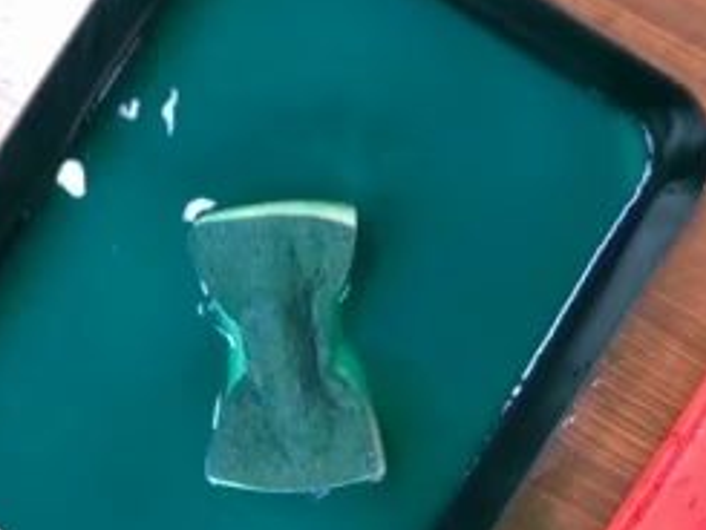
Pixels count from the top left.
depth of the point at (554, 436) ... 12.8 inches
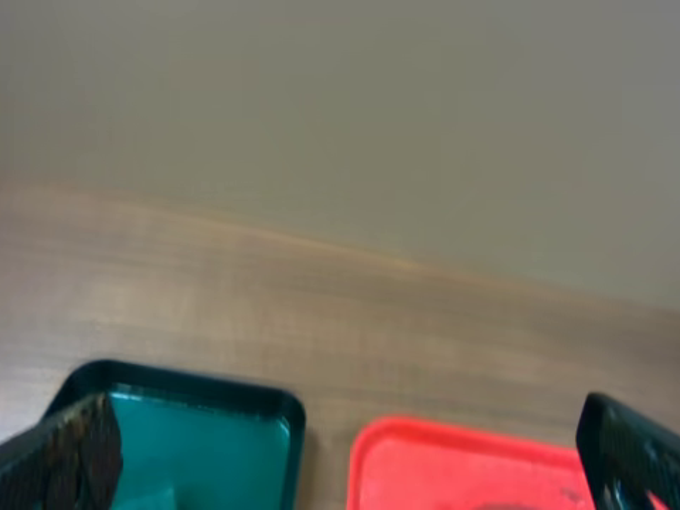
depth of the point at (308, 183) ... 21.8 inches
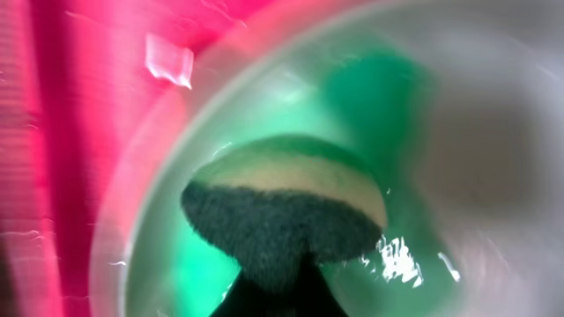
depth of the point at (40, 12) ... 2.9 inches
